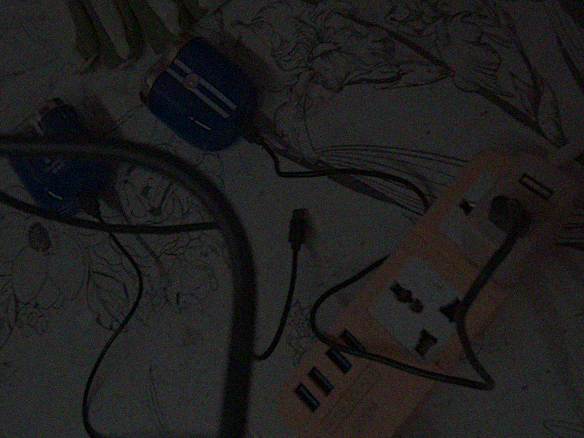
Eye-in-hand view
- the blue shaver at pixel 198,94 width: 0.07 m.
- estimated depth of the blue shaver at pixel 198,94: 0.35 m.
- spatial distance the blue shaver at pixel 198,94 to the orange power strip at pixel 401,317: 0.16 m.
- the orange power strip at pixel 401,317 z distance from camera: 0.27 m.
